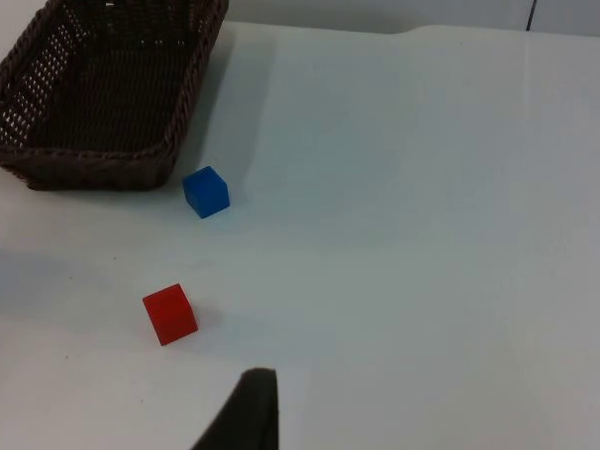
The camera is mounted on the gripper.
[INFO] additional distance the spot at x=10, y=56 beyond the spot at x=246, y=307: 5 in.
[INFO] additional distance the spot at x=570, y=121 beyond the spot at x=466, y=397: 8 in.
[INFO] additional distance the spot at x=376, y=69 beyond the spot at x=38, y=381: 10 in.
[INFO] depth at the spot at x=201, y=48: 24 in.
